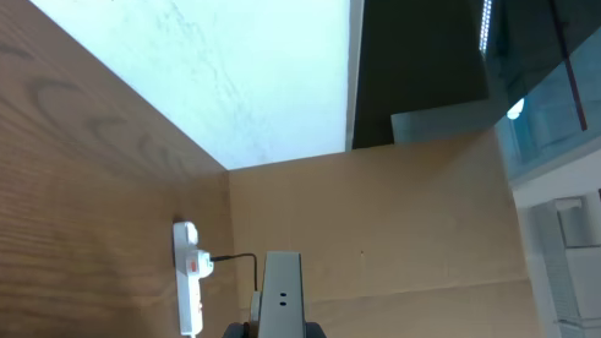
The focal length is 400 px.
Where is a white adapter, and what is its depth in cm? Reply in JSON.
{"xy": [192, 259], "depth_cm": 71.3}
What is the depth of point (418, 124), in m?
1.112
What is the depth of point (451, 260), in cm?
103.5
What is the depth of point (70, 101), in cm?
48.8
